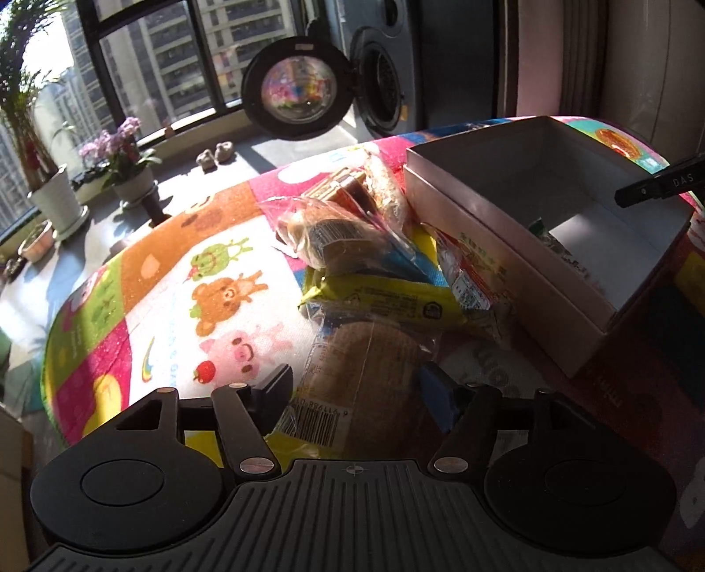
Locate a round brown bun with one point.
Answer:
[335,237]

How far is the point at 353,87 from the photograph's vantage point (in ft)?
4.249

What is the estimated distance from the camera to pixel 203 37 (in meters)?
1.454

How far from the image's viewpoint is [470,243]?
0.733ft

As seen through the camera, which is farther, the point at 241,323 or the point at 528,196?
the point at 528,196

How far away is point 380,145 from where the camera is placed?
395 millimetres

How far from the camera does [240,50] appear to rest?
5.576 ft

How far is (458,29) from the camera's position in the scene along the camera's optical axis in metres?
0.606

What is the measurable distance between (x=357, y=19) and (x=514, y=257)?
1311 millimetres

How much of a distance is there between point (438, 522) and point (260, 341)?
19.8 cm

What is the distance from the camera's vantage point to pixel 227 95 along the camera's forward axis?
1.888 meters

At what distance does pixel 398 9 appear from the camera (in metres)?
0.724

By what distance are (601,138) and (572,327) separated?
18.17 inches

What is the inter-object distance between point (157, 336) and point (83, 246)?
6.246 ft

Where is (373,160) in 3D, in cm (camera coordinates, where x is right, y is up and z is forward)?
(1.9, 13.2, 31.5)

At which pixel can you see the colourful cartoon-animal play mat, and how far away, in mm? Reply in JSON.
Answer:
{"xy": [176, 282], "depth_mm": 299}

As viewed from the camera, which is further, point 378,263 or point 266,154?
point 266,154

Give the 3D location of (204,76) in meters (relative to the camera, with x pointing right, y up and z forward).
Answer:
(-0.993, 1.421, 1.682)

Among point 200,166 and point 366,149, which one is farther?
point 200,166
